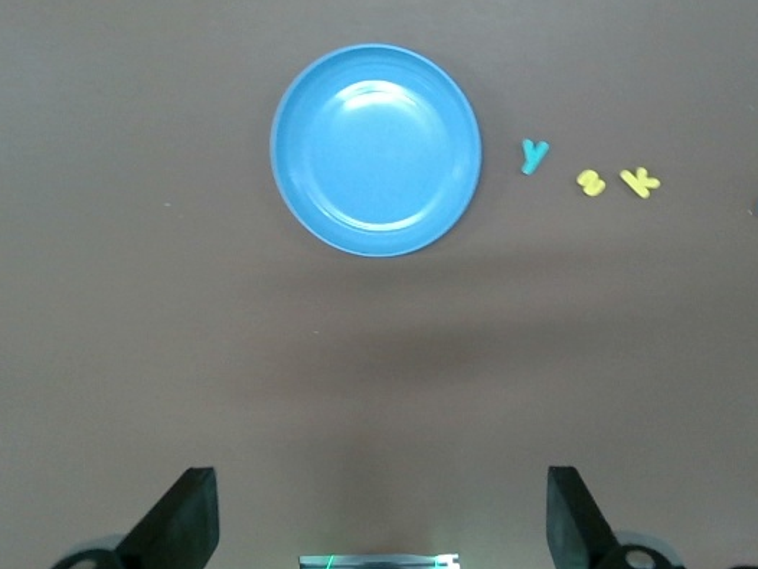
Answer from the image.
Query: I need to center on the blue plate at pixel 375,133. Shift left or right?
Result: left
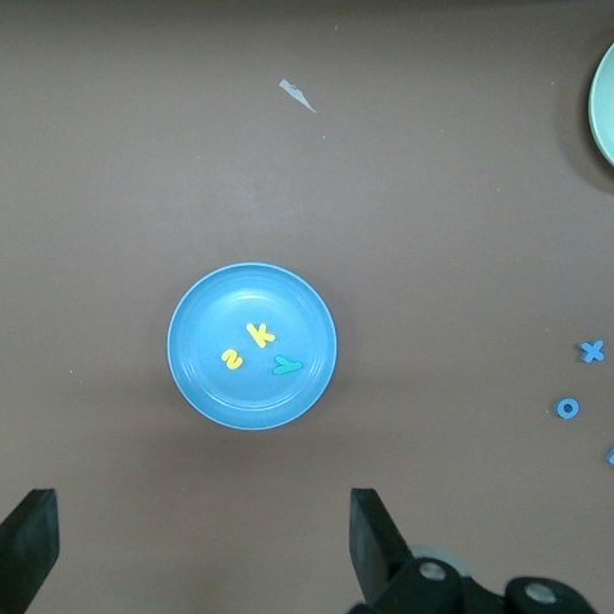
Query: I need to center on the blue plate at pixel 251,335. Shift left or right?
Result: right
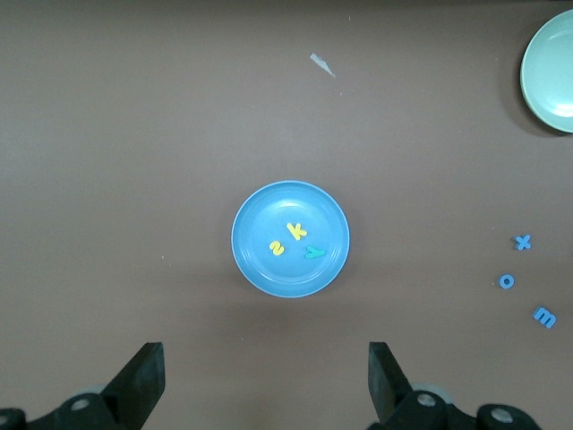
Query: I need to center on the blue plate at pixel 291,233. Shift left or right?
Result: right
